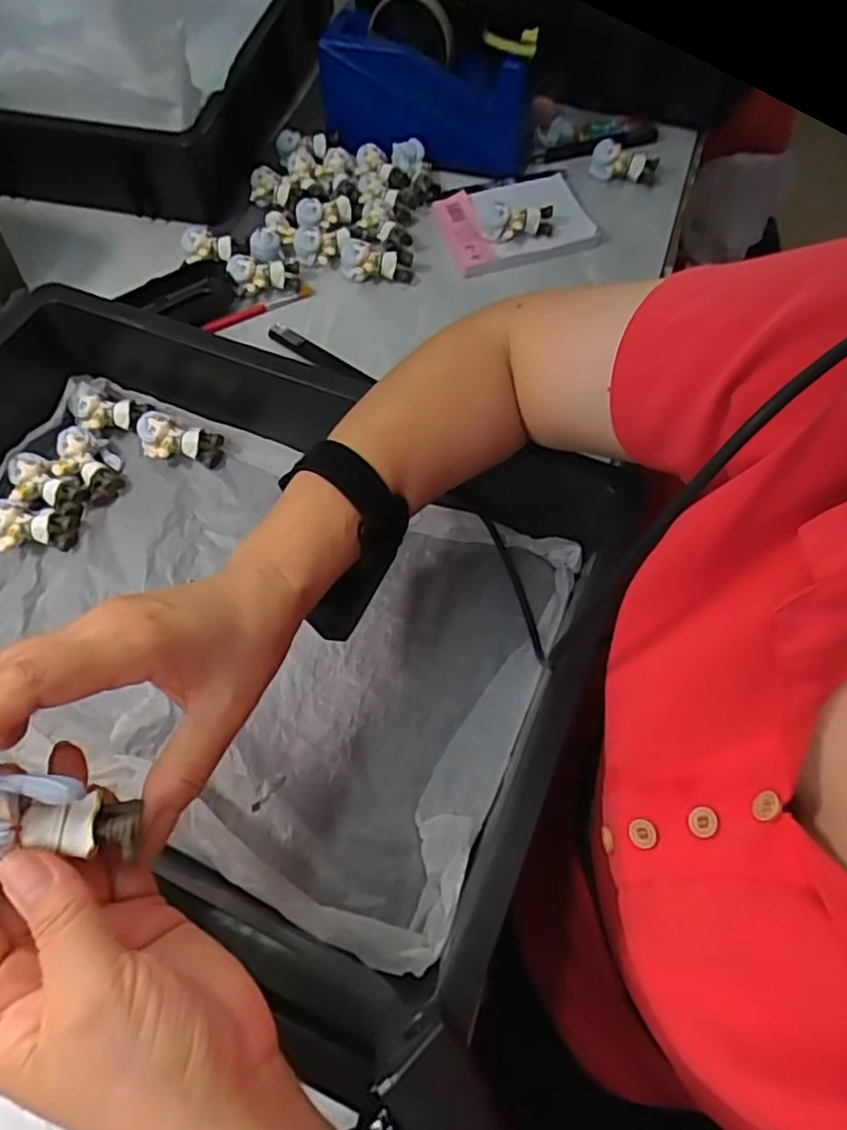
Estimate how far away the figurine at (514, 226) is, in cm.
55.6
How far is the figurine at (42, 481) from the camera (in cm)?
47.3
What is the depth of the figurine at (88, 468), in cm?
48.8
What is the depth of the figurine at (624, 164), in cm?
58.8
